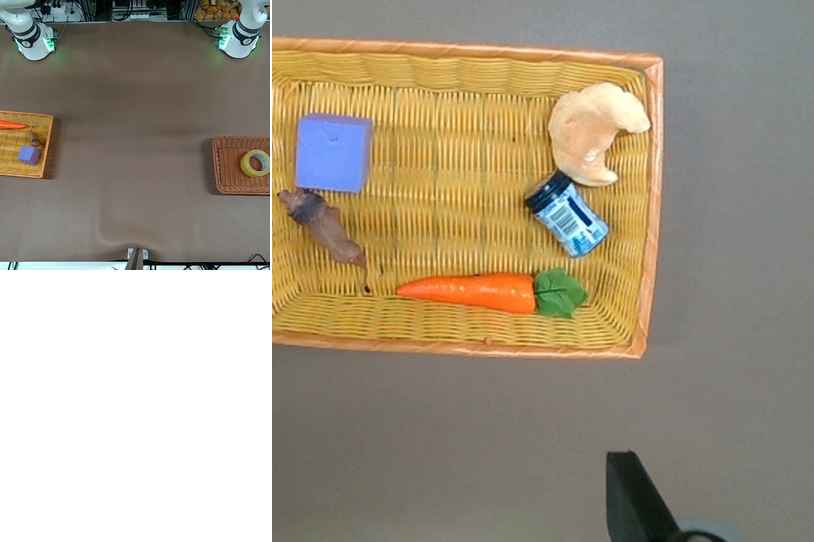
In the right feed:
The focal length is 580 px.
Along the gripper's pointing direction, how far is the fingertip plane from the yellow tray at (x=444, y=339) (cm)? 39.3 cm
